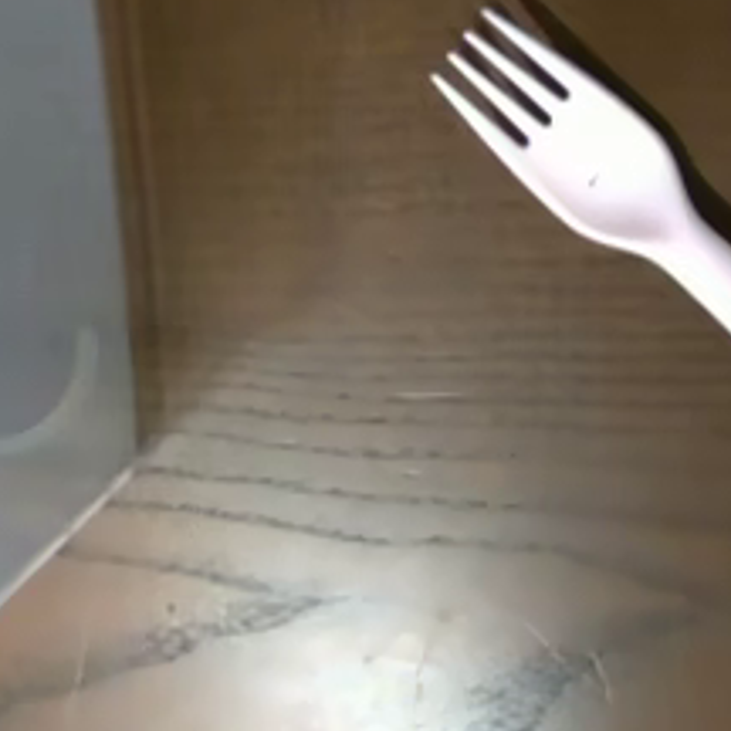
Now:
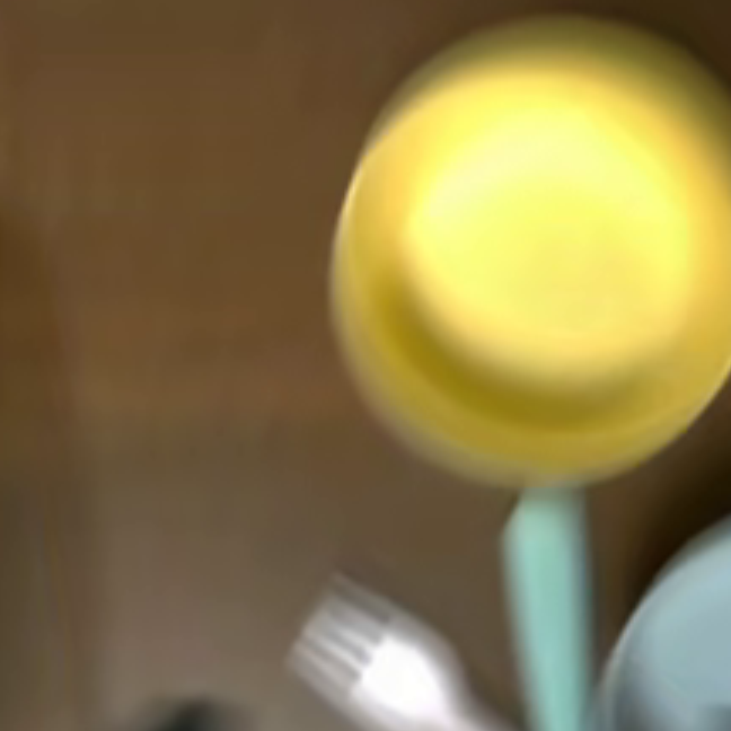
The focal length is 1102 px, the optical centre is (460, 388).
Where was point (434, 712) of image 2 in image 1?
[654, 198]
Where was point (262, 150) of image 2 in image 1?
out of view
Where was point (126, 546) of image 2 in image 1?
out of view
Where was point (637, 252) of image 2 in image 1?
out of view
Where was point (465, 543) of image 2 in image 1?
out of view
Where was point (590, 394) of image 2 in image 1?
out of view
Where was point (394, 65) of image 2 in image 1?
out of view
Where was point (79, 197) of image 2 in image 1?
out of view
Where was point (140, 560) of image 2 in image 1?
out of view
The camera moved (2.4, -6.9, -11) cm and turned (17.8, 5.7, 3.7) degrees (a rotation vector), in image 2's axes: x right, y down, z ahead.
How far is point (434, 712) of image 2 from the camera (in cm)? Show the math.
Same point in image 1: (654, 198)
Lens distortion: small
With the camera's turn undone = (654, 198) rotated by (-17.8, -5.7, -3.7) degrees = (540, 535)
Disparity in y = 535 - 712 = -177 px
Pixels from centre = 535 - 388 = 147 px
Depth = (focal length * move down - pixels from centre * move ahead) / disparity = (1102 * (-6.9) - 147 * (-11)) / (-177) = (-7603.8 - (-1617)) / (-177) = -5986.8 / (-177) = 33.8 cm
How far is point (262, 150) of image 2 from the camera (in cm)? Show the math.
Same point in image 1: out of view, so can't triangulate
Estimated depth: about 35.8 cm
